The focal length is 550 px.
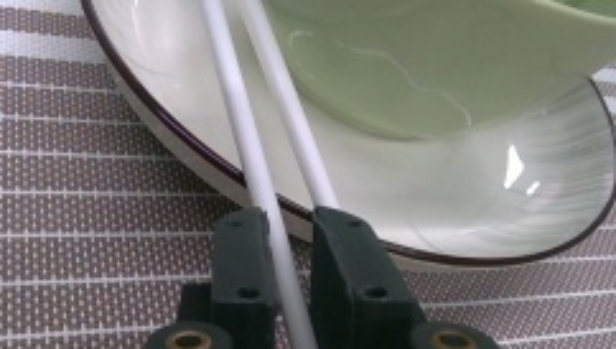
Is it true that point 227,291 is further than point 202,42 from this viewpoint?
No

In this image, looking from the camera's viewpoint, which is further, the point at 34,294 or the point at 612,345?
the point at 612,345

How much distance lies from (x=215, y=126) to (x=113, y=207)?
0.040 m

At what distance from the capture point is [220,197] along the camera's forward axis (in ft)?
0.506

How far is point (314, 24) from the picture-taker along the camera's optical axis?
0.148 meters

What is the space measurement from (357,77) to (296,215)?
0.063 m

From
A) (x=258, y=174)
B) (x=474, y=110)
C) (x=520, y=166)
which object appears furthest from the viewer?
(x=520, y=166)

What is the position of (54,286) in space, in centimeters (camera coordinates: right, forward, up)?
(-5.8, 11.8, -2.5)

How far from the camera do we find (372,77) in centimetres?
15.3

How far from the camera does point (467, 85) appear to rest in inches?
5.78

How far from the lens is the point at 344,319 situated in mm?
78

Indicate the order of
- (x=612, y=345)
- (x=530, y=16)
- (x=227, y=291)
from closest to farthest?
1. (x=227, y=291)
2. (x=530, y=16)
3. (x=612, y=345)

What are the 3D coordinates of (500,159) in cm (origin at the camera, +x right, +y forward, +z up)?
(6.5, 20.3, 0.5)

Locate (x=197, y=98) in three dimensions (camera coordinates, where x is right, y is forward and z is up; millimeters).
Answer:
(-34, 165, 23)

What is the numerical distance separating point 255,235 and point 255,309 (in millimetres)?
19

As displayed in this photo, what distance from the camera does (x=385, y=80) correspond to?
15.2 cm

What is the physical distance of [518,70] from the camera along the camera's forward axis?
0.141 meters

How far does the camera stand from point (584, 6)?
19.2 cm

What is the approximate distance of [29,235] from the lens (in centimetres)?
12.3

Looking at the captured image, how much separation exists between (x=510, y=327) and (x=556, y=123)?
3.23 inches

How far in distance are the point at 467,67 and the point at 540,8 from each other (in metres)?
0.022

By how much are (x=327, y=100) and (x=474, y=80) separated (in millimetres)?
43

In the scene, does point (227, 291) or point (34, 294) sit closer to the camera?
point (227, 291)
